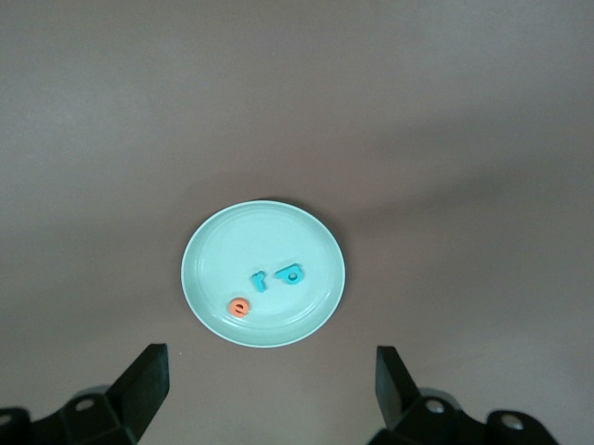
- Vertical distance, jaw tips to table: 282 mm
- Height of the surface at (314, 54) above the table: 0 mm
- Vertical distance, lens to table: 420 mm
